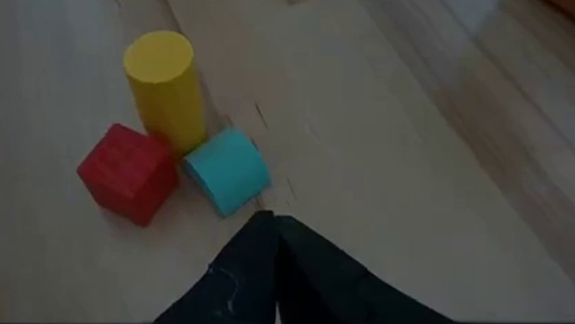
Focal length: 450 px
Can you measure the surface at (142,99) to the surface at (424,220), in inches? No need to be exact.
roughly 6 inches
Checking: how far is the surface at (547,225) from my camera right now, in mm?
roughly 225 millimetres
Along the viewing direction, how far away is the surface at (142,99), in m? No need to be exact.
roughly 0.18 metres
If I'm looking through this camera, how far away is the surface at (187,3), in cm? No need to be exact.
roughly 29 centimetres
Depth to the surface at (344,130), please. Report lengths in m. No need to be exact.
roughly 0.24 metres
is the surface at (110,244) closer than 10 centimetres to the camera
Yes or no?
no
